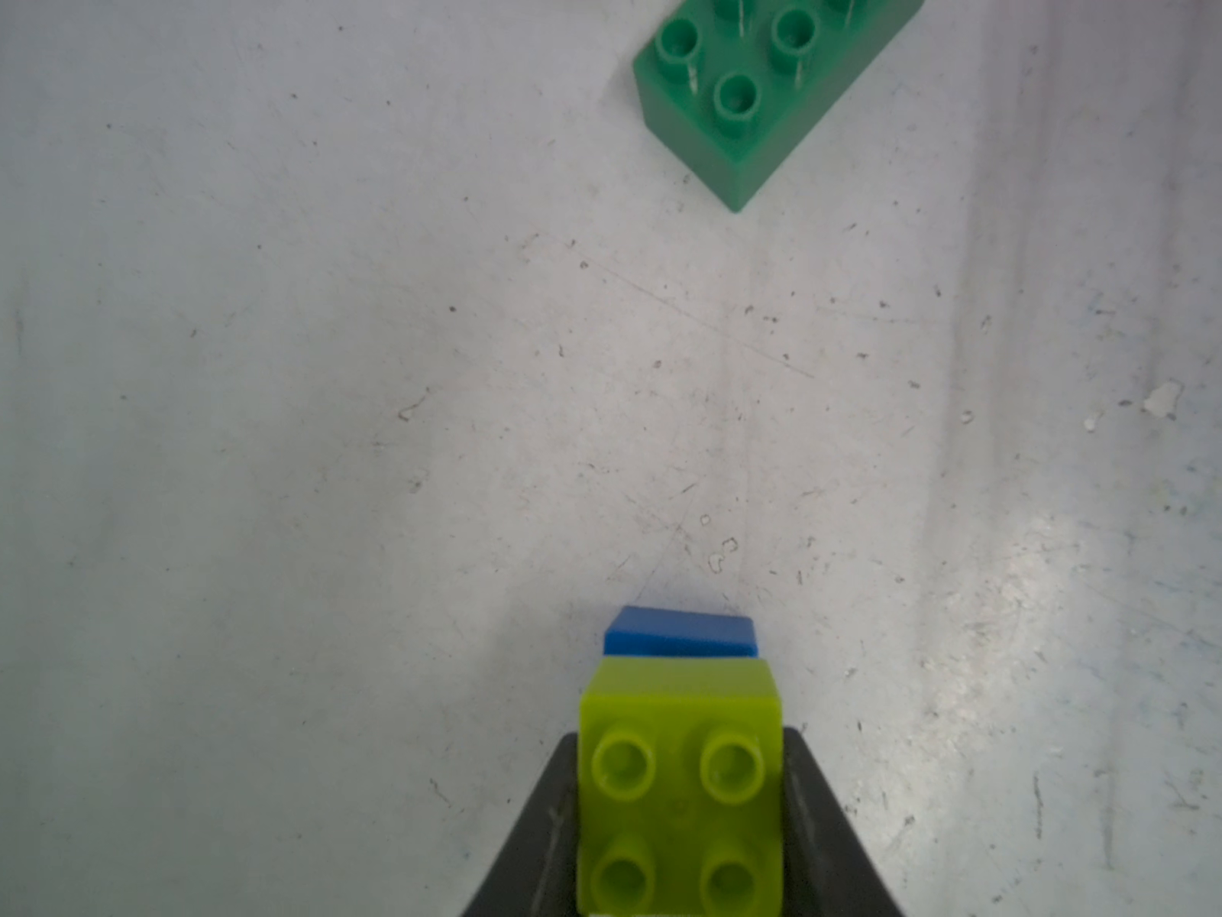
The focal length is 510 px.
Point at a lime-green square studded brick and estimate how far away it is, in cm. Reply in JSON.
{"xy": [678, 720], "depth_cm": 7.4}
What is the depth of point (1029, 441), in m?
0.111
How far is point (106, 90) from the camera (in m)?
0.123
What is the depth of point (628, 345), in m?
0.116
